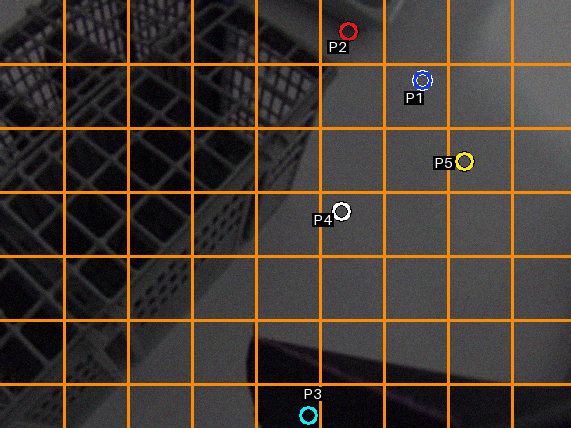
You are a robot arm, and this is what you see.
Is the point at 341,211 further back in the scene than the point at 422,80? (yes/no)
no
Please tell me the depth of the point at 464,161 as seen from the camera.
approximately 44.1 centimeters
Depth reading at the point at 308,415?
approximately 7.8 centimeters
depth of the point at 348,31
approximately 47.0 centimeters
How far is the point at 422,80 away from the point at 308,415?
approximately 44.4 centimeters
